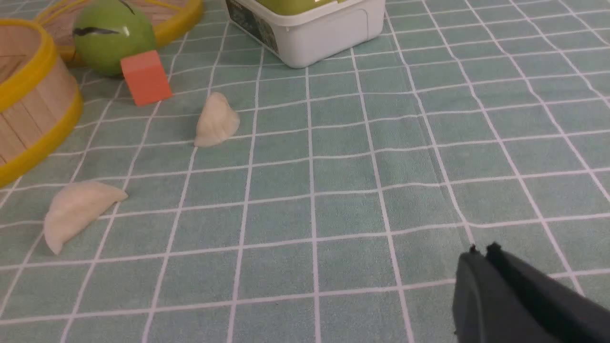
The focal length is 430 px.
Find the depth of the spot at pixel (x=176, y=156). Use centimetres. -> 35.3 centimetres.
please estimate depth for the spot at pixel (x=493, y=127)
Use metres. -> 0.330 metres.
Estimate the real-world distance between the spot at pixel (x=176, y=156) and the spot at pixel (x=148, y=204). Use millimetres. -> 52 millimetres.
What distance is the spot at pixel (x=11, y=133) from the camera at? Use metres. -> 0.341 metres.
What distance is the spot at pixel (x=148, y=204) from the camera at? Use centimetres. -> 31.7 centimetres.
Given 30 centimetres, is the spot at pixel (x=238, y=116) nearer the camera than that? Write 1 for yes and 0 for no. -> 0
